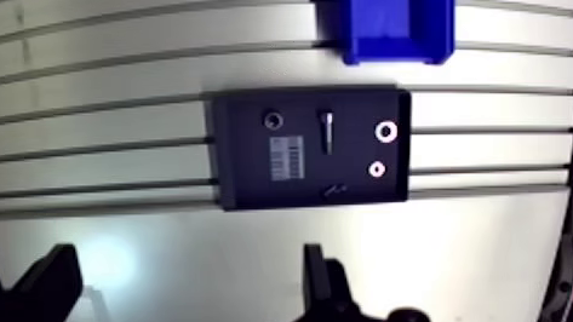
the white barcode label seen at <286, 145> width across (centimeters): 3.6
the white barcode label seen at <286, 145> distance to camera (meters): 0.511
